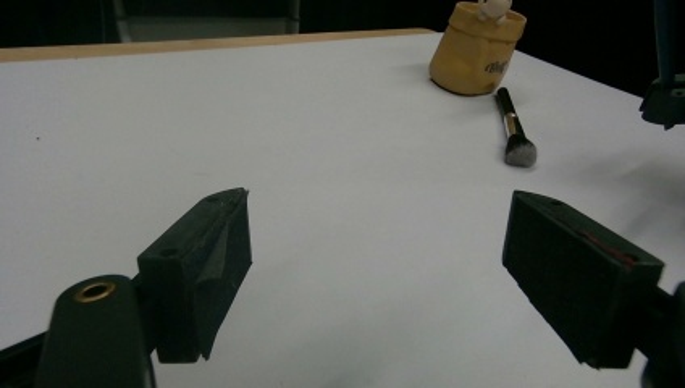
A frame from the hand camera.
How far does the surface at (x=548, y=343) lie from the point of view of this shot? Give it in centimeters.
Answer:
Its depth is about 15.8 centimeters.
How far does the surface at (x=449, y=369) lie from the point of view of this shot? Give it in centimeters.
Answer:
Its depth is about 14.2 centimeters.
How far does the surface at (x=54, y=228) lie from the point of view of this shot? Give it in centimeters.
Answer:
Its depth is about 16.5 centimeters.
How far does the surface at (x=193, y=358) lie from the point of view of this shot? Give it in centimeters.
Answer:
Its depth is about 6.9 centimeters.
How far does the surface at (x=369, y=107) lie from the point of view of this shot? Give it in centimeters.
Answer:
Its depth is about 32.4 centimeters.
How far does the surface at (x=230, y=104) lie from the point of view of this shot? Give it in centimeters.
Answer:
Its depth is about 29.0 centimeters.
